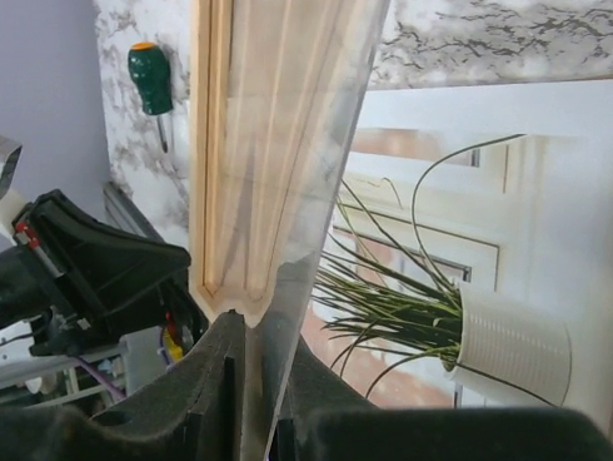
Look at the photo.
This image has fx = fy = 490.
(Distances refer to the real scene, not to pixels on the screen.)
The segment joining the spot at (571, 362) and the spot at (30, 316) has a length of 15.0 inches.
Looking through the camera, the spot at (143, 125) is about 21.4 inches away.
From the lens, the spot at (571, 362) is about 6.6 inches away.
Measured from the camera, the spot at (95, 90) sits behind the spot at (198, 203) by 13.5 inches.
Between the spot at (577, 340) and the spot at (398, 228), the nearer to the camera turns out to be the spot at (577, 340).
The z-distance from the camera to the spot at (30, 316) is 15.1 inches.
